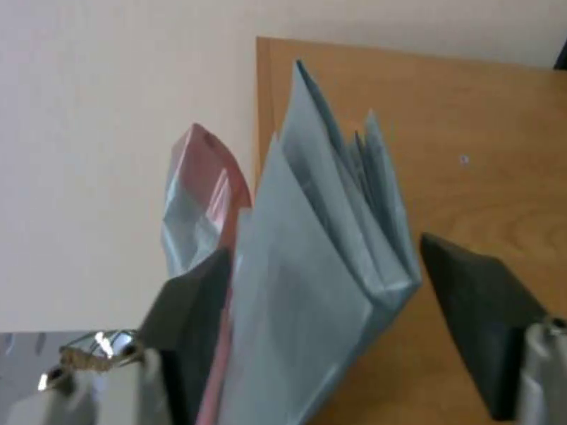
quick q: the surface at (357,89) farther from cam than the surface at (58,8)?
No
In three-dimensional space, how far apart are the surface at (357,89) and the surface at (101,44)? Tell me briefly.
Estimated: 30.6 centimeters.
Does the surface at (16,45) fall at a range of less than 20 centimeters from the camera?
No
